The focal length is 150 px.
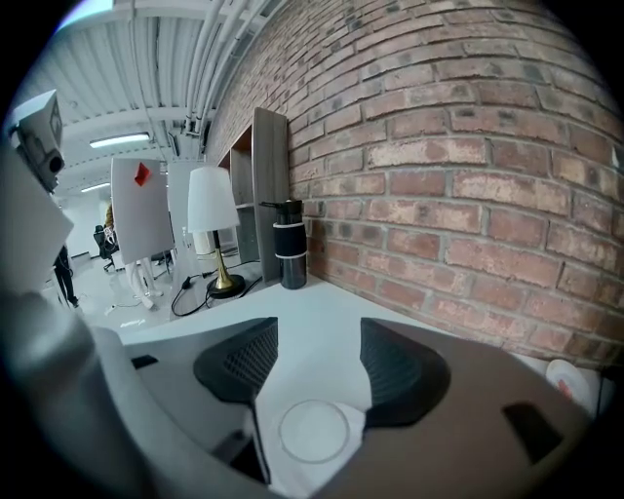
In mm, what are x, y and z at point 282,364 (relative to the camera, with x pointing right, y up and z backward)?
(-53, -193, -204)

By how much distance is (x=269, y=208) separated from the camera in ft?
1.563

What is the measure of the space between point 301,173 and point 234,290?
0.440 metres

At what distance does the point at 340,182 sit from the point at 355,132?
0.130m

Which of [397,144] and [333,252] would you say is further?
[333,252]

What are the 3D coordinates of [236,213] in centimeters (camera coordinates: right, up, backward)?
(-23.7, 10.2, -41.1)

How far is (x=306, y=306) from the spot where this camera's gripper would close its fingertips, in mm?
264

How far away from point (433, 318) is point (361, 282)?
0.191m

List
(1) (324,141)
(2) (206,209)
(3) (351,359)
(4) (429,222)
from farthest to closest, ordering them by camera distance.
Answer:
1. (1) (324,141)
2. (2) (206,209)
3. (4) (429,222)
4. (3) (351,359)

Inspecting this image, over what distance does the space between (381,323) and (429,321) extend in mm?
288

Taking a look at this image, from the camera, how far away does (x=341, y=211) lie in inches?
14.78

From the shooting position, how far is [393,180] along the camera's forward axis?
0.865 feet

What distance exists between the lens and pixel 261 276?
0.550 metres

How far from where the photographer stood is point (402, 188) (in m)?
0.255

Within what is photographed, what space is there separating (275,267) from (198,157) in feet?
14.456

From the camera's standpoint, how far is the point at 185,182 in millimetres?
1097

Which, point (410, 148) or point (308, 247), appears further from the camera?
point (308, 247)

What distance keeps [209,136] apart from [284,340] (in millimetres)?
3534

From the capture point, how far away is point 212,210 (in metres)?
0.340

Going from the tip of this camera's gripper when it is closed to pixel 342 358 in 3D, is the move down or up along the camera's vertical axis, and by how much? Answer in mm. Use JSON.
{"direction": "down", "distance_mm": 135}

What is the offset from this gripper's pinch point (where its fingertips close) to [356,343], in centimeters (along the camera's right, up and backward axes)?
(8.5, -12.6, -13.5)

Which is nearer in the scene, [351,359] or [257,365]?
[257,365]

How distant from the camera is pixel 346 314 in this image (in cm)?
32.1

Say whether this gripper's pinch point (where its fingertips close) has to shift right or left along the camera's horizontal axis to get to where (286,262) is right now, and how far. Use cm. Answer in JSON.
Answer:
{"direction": "left", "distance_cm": 7.1}

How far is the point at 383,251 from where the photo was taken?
0.313m

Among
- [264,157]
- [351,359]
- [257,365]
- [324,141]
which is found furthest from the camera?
[264,157]

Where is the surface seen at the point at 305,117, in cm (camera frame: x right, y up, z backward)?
(-2.9, 42.3, -38.6)
